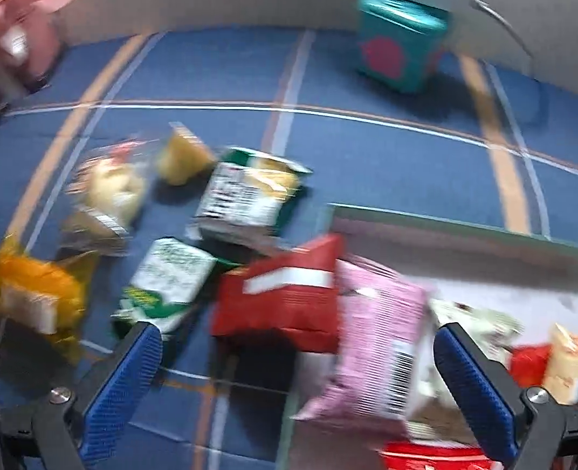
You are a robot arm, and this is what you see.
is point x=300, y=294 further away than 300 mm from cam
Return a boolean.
False
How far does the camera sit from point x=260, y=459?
162 mm
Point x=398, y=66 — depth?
271 mm
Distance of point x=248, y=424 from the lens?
171 mm
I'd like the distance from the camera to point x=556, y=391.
133 mm
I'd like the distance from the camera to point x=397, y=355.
152 mm
